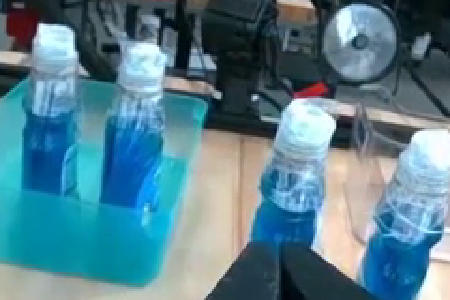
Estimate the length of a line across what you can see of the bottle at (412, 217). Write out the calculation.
Physical span ≈ 3.9 cm
Edges: (377, 203), (443, 230)
Span in pixels = √((443 - 377)² + (230 - 203)²) = 71 px
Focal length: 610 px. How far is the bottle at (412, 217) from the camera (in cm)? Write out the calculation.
Depth = focal length × physical span / span in pixels = 610 × 3.9 / 71 = 33.5 cm
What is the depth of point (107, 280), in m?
0.45
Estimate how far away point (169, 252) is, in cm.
50.0
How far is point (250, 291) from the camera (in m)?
0.09
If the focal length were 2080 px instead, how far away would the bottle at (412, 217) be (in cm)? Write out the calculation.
Depth = focal length × physical span / span in pixels = 2080 × 3.9 / 71 = 114.3 cm
